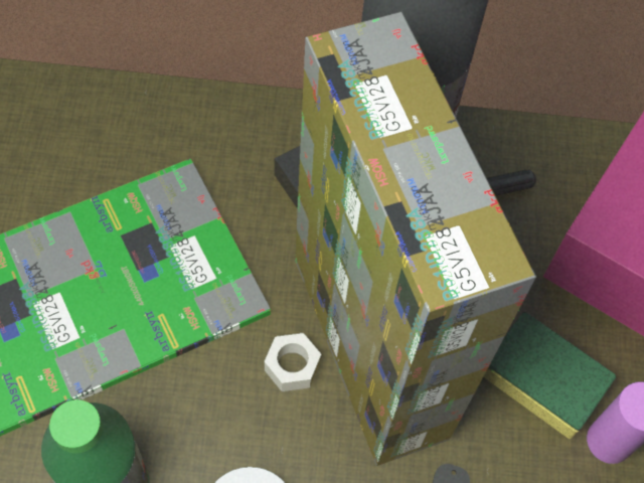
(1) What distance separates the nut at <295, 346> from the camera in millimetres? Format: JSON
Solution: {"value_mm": 818}
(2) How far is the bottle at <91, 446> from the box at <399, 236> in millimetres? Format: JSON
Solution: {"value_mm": 243}
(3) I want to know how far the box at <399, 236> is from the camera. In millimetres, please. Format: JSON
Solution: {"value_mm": 545}
